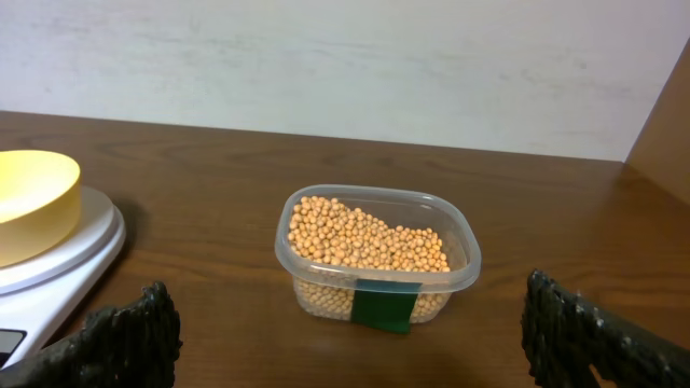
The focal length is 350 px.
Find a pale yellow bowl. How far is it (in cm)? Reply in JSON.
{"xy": [39, 172], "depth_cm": 30.8}
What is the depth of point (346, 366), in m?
0.257
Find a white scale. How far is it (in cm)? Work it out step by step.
Location: (46, 281)
Edges: (27, 260), (77, 302)
Size in pixels = √((77 - 27)² + (302 - 260)²) = 65 px
True size ≈ 4.9 cm
Distance from the camera = focal length × true size / size in pixels = 350 × 4.9 / 65 = 26.4 cm
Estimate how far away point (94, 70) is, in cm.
54.9
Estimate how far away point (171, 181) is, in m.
0.450
